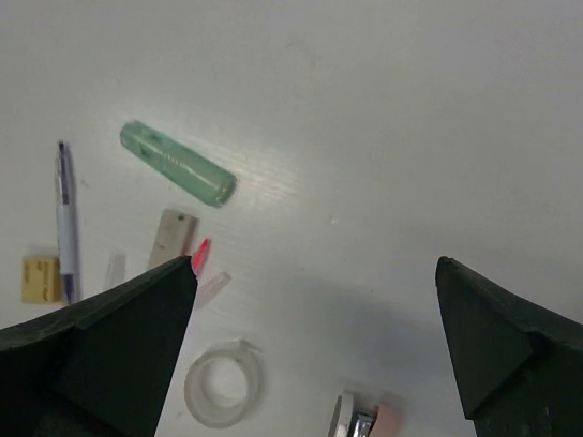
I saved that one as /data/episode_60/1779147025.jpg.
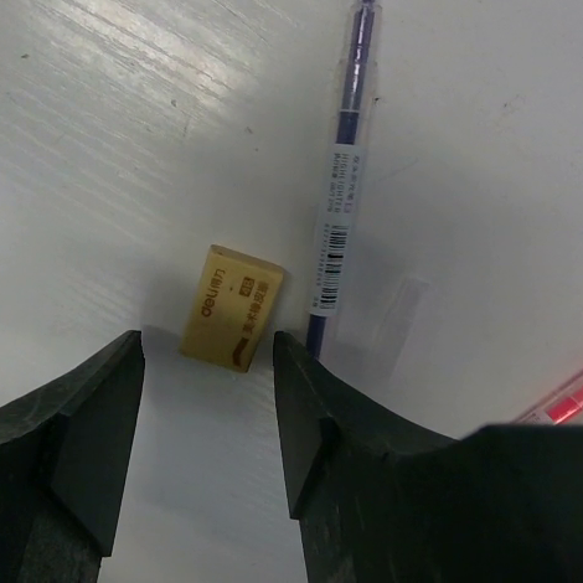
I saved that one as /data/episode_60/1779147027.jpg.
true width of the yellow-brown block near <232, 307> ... 2.3 centimeters
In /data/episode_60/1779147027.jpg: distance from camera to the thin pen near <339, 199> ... 13.9 centimeters
